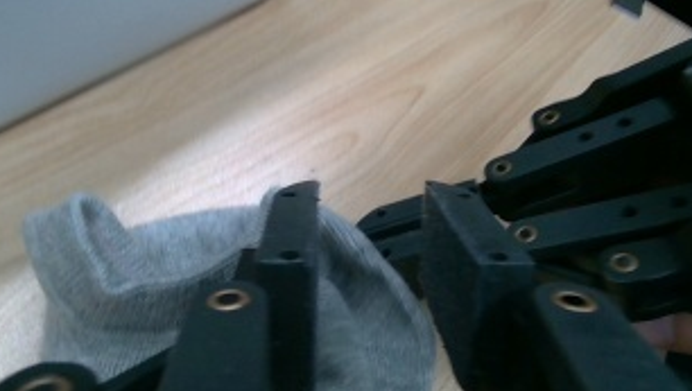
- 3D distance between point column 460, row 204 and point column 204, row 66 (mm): 136
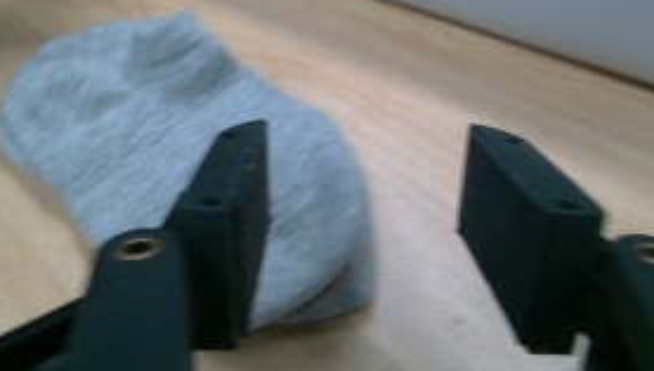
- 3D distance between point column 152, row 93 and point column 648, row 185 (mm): 167
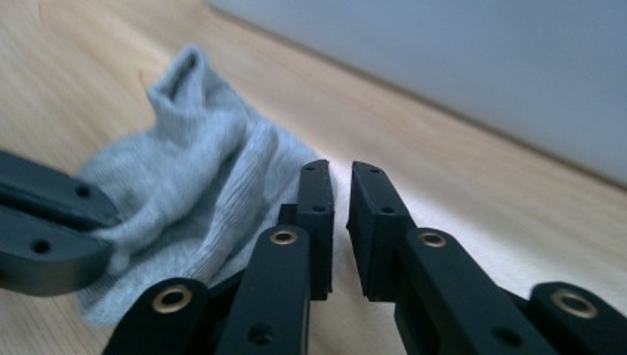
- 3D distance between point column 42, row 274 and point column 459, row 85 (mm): 144
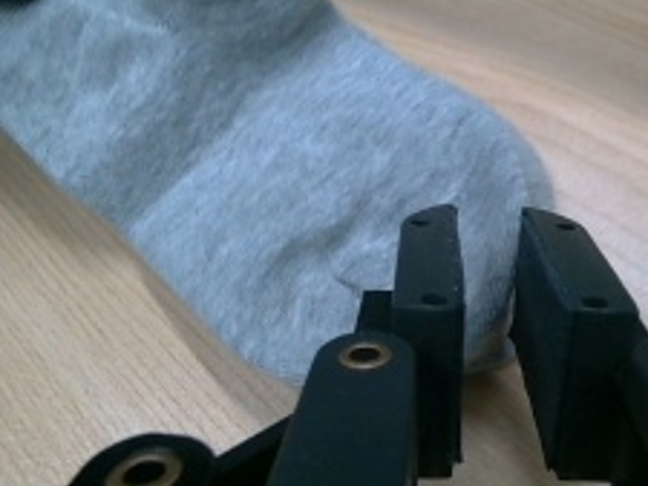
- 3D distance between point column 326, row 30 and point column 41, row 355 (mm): 99
